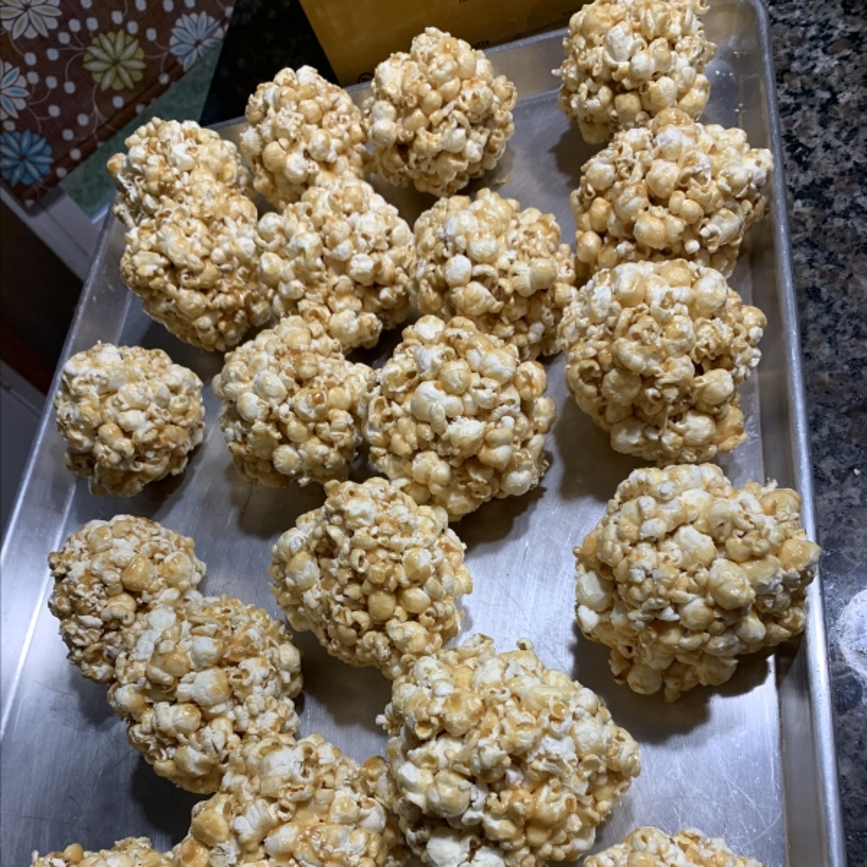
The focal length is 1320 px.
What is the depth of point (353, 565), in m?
0.449
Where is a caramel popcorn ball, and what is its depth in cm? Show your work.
Location: (691, 577)
Edge pixels: (590, 637), (798, 513)
Size in the image = √((798 − 590)² + (637 − 513)²) = 242 px
Physical size ≈ 8.0 cm
Depth = focal length × physical size / size in the image = 1320 × 8.0 / 242 = 43.6 cm
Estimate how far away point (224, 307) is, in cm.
53.2
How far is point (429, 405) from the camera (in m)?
0.462
